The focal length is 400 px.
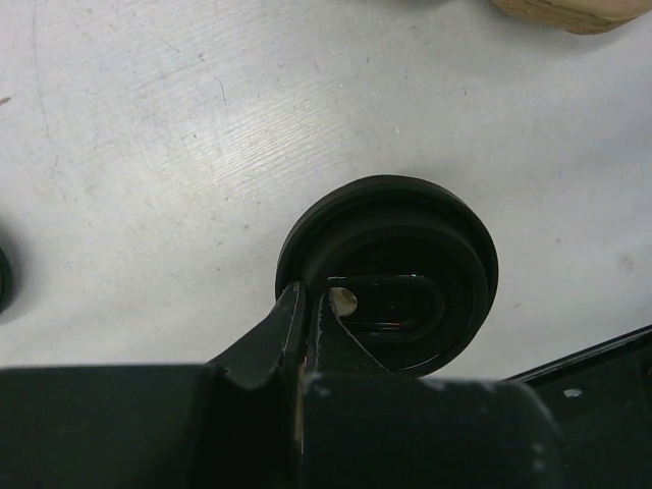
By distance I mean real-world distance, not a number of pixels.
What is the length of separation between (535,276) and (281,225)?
0.20 m

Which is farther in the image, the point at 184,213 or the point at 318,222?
the point at 184,213

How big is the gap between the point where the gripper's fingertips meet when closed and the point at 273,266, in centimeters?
16.0

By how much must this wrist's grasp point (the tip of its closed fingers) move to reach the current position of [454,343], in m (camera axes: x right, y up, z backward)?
(0.057, -0.021, -0.010)

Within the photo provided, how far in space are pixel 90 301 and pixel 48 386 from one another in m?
0.32

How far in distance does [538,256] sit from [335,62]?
207 millimetres

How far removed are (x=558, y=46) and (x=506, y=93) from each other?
0.04 meters

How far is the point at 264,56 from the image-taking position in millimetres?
276

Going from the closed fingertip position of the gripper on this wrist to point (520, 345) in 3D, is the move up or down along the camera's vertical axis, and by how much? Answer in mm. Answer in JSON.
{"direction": "down", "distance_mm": 60}

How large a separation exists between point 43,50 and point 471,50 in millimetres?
298

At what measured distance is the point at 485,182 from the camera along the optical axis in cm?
29.2

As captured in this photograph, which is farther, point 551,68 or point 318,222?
point 551,68

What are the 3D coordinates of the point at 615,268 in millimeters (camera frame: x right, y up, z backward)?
(224, -15, -304)

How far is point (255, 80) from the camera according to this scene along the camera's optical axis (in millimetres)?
280

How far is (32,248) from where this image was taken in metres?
0.30

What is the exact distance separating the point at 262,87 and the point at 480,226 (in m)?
0.20

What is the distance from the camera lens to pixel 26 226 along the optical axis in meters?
0.30

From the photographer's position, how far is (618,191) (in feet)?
0.96

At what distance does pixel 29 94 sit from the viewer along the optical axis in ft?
0.93

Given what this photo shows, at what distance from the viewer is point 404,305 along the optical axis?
15.0 cm

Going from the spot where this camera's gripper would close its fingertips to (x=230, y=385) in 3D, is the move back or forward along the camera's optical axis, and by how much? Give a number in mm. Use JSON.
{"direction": "back", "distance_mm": 108}

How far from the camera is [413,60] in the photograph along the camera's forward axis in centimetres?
27.6

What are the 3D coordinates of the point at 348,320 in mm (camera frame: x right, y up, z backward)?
(9, -27, -151)

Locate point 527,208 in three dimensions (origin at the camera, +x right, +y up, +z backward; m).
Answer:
(0.151, 0.030, -0.295)
